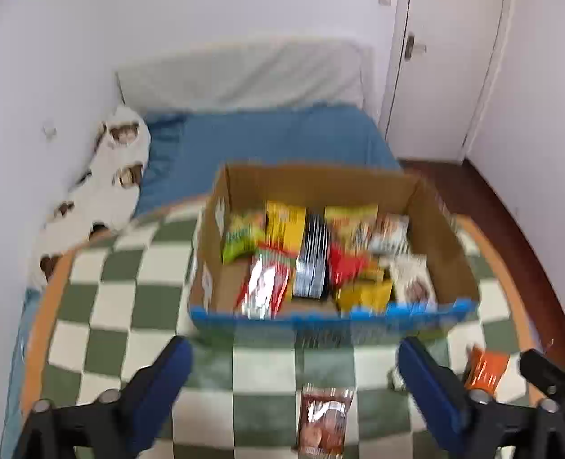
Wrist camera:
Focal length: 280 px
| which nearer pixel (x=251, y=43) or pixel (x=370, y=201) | pixel (x=370, y=201) |
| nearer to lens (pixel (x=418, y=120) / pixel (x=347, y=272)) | pixel (x=347, y=272) |
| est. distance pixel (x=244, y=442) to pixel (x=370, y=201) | 39.1cm |
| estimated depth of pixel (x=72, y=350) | 28.6cm |
